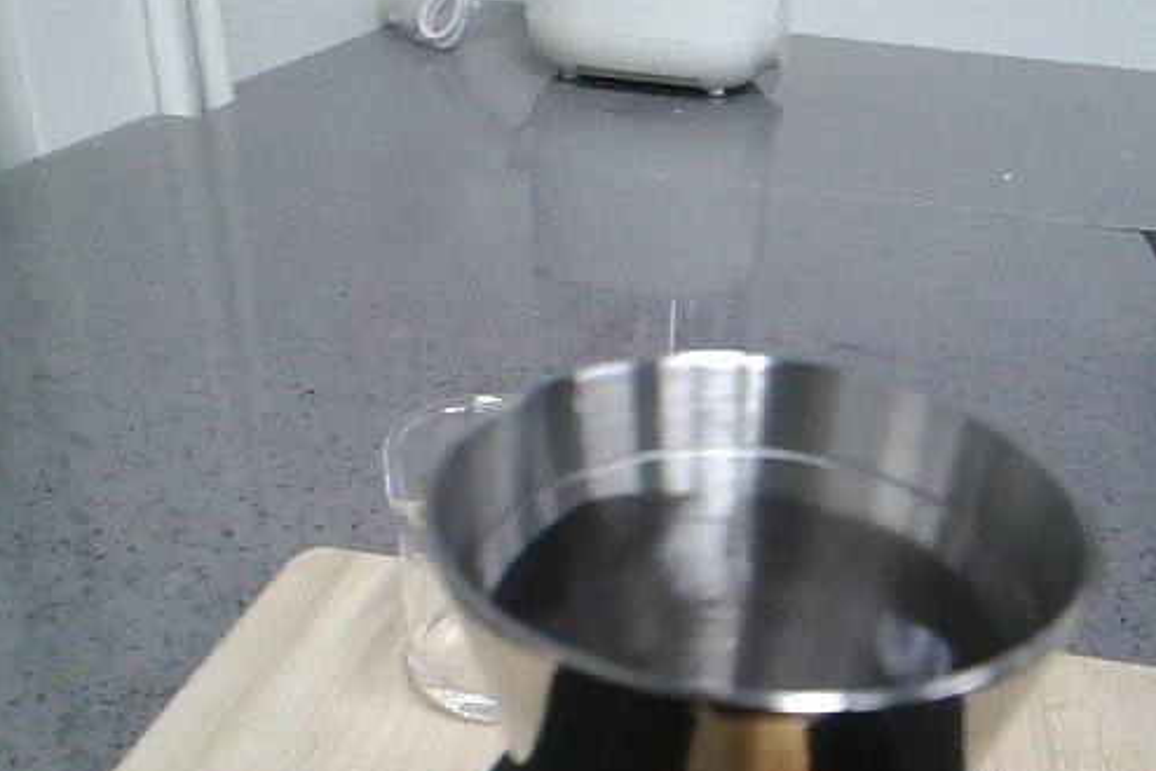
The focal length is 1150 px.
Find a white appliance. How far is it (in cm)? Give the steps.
Location: (692, 15)
Opposite edges: (528, 18), (786, 18)
Size in the image = 786 - 528 = 258 px
Actual size ~ 20.5 cm
Distance = focal length * actual size / size in the image = 1150 * 20.5 / 258 = 91.4 cm
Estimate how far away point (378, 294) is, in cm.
53.0
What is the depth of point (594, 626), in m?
0.10
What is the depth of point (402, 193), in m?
0.66
